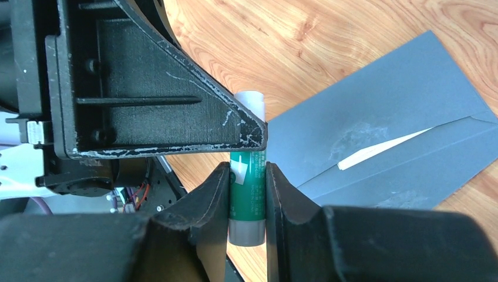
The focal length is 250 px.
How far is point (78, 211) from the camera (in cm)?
53.5
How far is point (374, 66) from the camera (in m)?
0.273
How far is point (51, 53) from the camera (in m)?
0.099
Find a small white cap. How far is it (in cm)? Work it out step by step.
Pixel: (246, 231)
Endpoints: (246, 246), (247, 221)
Span in pixels = √((247 − 246)² + (246 − 221)²) = 25 px
Actual span ≈ 1.2 cm
Depth = focal length × actual span ÷ span in pixels = 250 × 1.2 ÷ 25 = 12.0 cm
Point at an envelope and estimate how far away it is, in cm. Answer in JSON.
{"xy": [410, 94], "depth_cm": 25.2}
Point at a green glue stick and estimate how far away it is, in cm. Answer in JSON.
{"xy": [248, 183], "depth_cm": 12.5}
